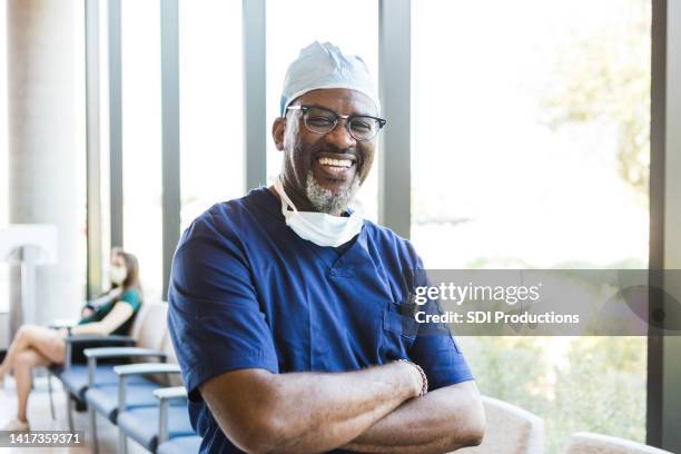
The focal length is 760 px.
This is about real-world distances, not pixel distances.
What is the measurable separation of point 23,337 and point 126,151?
225 centimetres

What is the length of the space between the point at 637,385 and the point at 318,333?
50.8 inches

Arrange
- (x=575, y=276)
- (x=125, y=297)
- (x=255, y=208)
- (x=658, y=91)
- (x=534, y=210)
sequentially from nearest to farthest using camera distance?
(x=255, y=208) → (x=658, y=91) → (x=575, y=276) → (x=534, y=210) → (x=125, y=297)

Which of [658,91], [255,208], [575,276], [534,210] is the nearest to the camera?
[255,208]

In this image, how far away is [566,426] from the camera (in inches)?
102

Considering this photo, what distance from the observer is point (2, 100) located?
7.64 m

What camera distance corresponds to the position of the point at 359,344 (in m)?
1.42

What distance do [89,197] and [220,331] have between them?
705 centimetres

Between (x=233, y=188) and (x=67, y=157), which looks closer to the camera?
(x=233, y=188)

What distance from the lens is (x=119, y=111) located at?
7.09m

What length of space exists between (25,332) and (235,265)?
15.6 feet

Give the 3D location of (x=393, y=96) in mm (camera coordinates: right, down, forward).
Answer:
(198, -490, 2859)

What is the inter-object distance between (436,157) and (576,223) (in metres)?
0.70

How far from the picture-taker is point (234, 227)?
1.40m

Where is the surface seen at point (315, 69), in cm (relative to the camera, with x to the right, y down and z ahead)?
(-5, -31, 150)

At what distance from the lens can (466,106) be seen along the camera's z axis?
3209 mm

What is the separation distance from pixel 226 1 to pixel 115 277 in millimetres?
2140

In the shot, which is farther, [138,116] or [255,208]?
[138,116]

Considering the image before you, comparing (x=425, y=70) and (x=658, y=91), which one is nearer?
(x=658, y=91)

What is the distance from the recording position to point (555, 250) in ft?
9.21

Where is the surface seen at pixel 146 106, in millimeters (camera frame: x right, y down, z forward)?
(-1754, -1091, 6895)

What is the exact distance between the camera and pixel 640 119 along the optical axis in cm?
240

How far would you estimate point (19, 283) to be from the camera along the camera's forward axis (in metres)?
7.16
